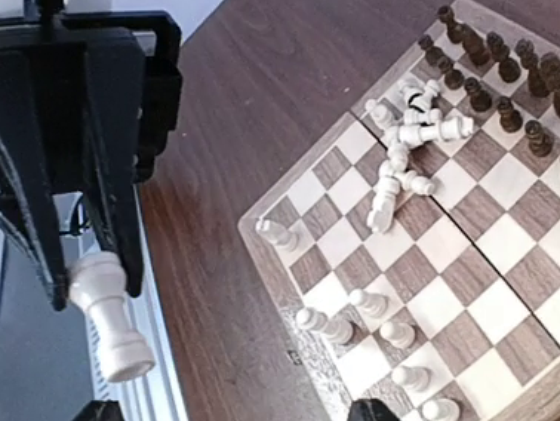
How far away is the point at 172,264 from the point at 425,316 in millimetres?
308

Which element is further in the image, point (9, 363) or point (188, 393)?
point (9, 363)

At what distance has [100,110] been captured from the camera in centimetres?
14.3

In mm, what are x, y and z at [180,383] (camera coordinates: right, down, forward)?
(-91, 164, 450)

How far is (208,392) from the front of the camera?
425 mm

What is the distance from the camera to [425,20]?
0.441m

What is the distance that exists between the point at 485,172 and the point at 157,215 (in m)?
0.396

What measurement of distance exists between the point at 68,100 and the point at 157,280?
39.5 cm

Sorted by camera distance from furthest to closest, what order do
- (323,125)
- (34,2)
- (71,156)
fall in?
1. (323,125)
2. (71,156)
3. (34,2)

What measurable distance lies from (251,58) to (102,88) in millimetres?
485

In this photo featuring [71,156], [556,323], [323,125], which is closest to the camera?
[71,156]

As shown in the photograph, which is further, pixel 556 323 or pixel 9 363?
pixel 9 363

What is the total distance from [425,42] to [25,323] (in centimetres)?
67.9

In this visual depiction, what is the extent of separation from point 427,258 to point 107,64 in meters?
0.242

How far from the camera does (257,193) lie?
0.495 m

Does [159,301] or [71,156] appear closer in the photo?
[71,156]

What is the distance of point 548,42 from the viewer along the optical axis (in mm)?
319

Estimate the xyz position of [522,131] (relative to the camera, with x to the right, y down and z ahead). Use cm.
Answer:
(16.4, -4.9, 31.0)

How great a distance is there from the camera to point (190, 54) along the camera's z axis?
72.5 cm

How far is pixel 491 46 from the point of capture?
309 mm

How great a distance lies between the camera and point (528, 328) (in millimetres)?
260

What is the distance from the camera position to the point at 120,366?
0.110 m

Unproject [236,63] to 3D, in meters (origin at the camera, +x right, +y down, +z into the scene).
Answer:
(-0.055, -0.189, 0.626)
